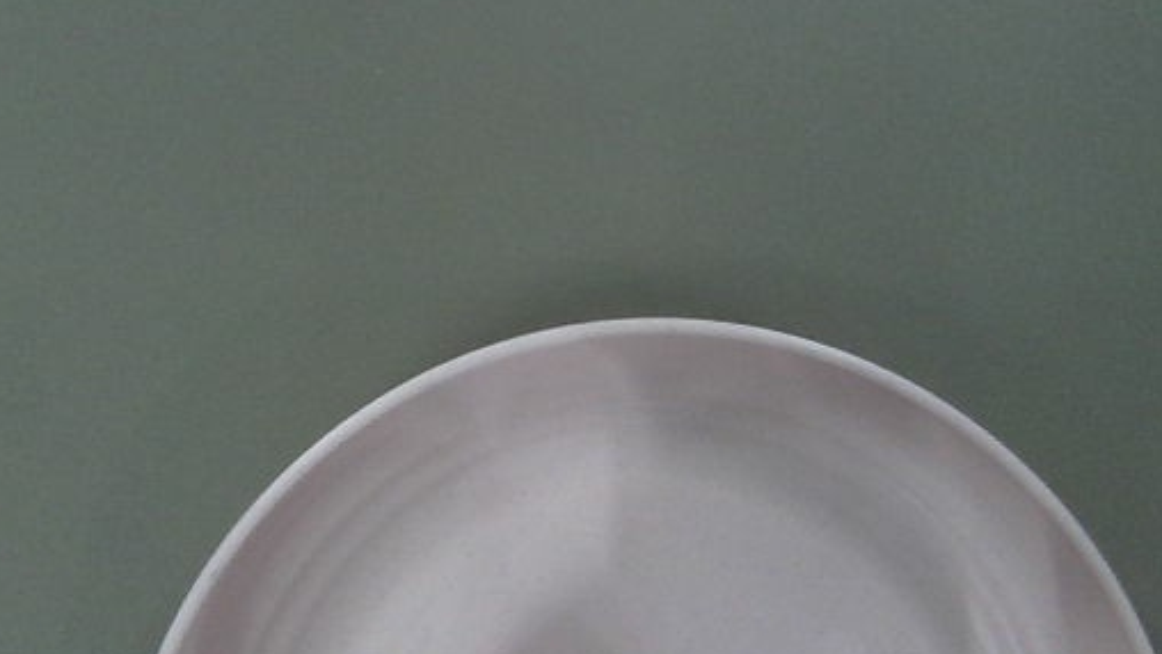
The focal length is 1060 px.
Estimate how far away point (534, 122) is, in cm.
23.4
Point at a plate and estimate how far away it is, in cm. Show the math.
Location: (723, 520)
Edges: (190, 593), (1121, 593)
Span in pixels = 1121 - 190 = 931 px
Actual span ≈ 17.7 cm
Depth = focal length · actual span / span in pixels = 1060 · 17.7 / 931 = 20.2 cm
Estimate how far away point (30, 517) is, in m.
0.228
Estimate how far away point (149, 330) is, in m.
0.230
